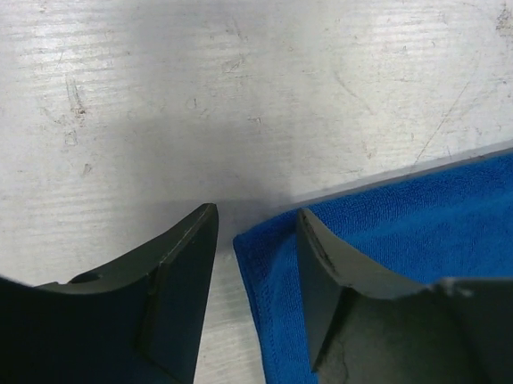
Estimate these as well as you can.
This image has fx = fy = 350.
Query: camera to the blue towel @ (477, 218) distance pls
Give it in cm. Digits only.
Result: 19.0
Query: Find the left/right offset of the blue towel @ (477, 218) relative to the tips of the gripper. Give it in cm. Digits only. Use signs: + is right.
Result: 12.0
